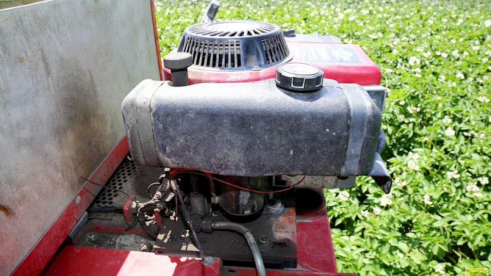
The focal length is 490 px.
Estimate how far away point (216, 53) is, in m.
0.796
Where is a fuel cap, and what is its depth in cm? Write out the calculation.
Position in the image: (299, 77)
Endpoints: (276, 75), (322, 79)
Apparent size = √((322 − 276)² + (79 − 75)²) = 46 px
Real size ≈ 6.5 cm
Distance from the camera = focal length × real size / apparent size = 490 × 6.5 / 46 = 69.2 cm
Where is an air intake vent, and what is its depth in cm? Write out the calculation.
Position in the image: (235, 44)
Endpoints: (180, 42), (287, 46)
Apparent size = √((287 − 180)² + (46 − 42)²) = 107 px
Real size ≈ 17.7 cm
Distance from the camera = focal length × real size / apparent size = 490 × 17.7 / 107 = 81.1 cm
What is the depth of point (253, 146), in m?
0.679
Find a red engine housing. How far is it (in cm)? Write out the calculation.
Position in the image: (304, 52)
Endpoints: (164, 74), (372, 61)
Apparent size = √((372 − 164)² + (74 − 61)²) = 208 px
Real size ≈ 36.5 cm
Distance from the camera = focal length × real size / apparent size = 490 × 36.5 / 208 = 86.0 cm
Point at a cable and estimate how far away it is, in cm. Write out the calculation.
Position in the image: (240, 186)
Endpoints: (172, 173), (302, 181)
Apparent size = √((302 − 172)² + (181 − 173)²) = 130 px
Real size ≈ 21.3 cm
Distance from the camera = focal length × real size / apparent size = 490 × 21.3 / 130 = 80.3 cm
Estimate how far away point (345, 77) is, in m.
0.841
